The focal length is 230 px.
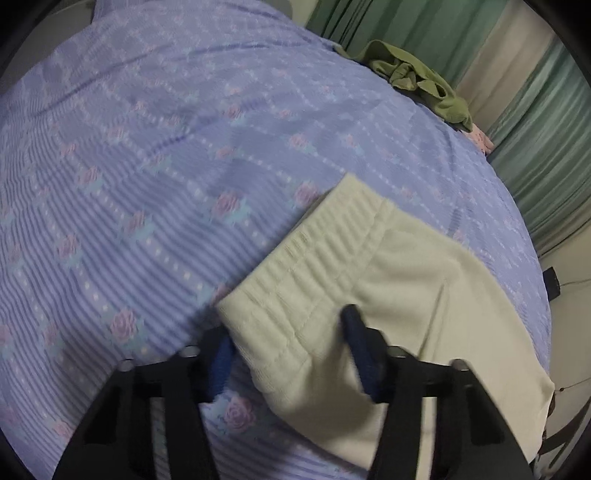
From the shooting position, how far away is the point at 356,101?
30.3 cm

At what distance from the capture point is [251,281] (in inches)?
3.93

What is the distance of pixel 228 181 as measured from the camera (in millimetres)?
159

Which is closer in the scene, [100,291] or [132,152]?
[100,291]

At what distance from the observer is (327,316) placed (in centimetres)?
10.9

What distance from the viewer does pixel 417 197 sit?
0.22m

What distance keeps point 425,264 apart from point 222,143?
0.19 meters

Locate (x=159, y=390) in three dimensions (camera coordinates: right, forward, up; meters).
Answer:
(-0.048, 0.061, -0.051)

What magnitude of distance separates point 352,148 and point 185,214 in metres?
0.18

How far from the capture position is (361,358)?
0.275ft

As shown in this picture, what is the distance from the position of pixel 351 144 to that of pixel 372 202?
118mm

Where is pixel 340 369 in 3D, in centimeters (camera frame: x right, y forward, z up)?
(2.4, 10.1, -5.9)

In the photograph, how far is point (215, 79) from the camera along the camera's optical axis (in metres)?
0.23

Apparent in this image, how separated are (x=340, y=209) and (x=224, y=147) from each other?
0.12 m

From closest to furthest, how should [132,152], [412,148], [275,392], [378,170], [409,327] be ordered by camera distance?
1. [275,392]
2. [409,327]
3. [132,152]
4. [378,170]
5. [412,148]

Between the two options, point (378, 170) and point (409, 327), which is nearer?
point (409, 327)

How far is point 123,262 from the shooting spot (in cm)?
11.2

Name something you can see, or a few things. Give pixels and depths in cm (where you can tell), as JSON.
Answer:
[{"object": "elastic waistband", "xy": [314, 266], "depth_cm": 11.4}, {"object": "purple striped floral bedspread", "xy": [155, 177], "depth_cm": 14.6}, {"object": "green curtains", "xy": [547, 140]}, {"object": "olive green garment", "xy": [414, 78], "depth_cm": 65.4}]
